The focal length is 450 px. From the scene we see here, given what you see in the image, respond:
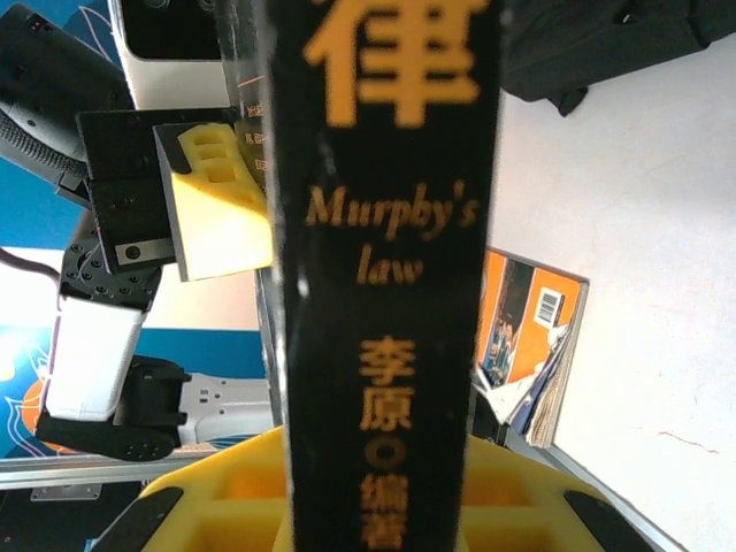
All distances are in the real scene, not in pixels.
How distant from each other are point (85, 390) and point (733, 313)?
1.585 ft

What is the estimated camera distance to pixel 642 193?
341mm

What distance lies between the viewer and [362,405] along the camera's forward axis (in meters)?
0.045

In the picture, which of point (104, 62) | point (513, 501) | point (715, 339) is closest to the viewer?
point (513, 501)

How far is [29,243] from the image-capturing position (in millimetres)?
671

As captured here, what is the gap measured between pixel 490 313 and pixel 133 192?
1.395 ft

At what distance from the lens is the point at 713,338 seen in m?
0.285

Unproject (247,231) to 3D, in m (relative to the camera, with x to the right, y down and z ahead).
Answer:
(-0.034, -0.013, 0.130)

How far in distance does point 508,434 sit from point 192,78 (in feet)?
1.515

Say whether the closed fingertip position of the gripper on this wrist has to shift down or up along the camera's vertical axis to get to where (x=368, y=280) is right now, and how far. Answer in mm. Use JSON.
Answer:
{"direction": "up", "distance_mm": 33}

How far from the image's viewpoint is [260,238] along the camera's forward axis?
130mm

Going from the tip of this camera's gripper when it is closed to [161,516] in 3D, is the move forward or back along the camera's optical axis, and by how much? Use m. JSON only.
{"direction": "back", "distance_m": 0.037}

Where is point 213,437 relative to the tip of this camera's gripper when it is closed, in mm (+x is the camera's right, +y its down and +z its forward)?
(-163, 138, 384)

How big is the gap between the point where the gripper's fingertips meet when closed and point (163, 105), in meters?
0.153

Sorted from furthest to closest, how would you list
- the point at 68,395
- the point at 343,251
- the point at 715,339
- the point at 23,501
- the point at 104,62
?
the point at 23,501 → the point at 68,395 → the point at 715,339 → the point at 104,62 → the point at 343,251

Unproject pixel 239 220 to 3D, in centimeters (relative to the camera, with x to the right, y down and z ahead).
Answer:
(-3.6, -1.6, 13.0)

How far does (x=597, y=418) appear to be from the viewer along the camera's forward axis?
37.1 centimetres

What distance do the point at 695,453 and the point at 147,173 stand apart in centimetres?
35.8

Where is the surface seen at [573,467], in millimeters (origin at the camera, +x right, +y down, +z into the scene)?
(183, 169, 396)

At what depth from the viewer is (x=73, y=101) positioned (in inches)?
8.54

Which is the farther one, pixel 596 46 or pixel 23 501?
pixel 23 501

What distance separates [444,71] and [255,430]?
1.665ft

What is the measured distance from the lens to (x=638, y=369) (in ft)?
1.103

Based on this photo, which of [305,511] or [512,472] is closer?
[305,511]

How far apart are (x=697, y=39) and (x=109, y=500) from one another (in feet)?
3.583

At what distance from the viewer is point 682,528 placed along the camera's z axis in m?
0.298

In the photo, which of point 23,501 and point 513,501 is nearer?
point 513,501
